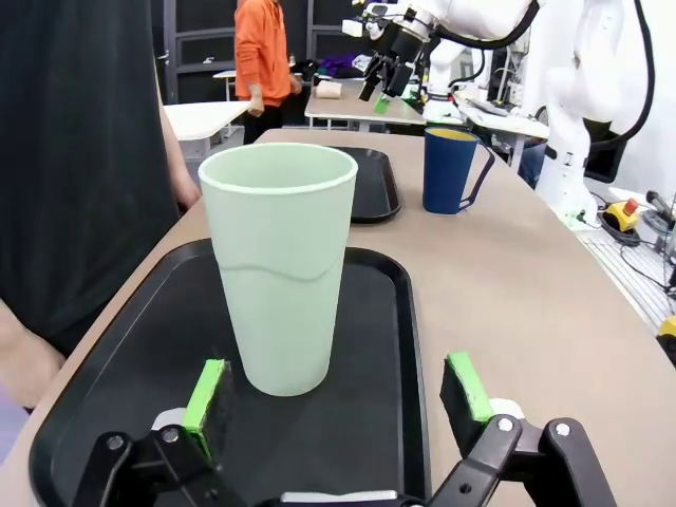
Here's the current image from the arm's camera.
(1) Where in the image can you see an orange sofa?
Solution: Not in the image
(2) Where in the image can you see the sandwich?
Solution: Not in view
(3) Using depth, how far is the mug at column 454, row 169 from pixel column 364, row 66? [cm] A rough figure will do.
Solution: 380
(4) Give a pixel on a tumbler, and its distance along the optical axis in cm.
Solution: column 279, row 264, 19cm
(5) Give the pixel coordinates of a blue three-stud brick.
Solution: No blue three-stud brick visible
